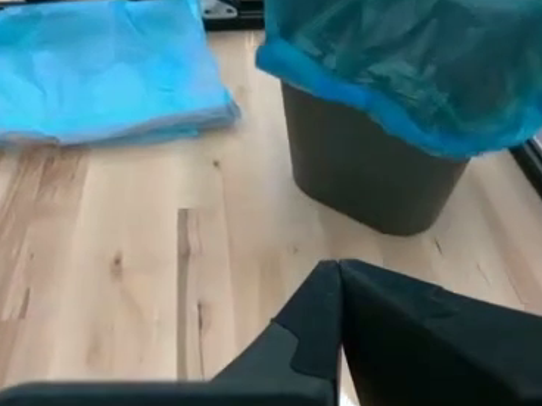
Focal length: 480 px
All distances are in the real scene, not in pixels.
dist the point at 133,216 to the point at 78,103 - 0.18 m
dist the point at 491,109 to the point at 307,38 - 0.13 m
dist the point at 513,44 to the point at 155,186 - 0.34 m
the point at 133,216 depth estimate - 0.45 m
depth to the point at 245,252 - 0.42 m
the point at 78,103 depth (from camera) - 0.54 m
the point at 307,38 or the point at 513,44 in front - The point at 513,44
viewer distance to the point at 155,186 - 0.47 m
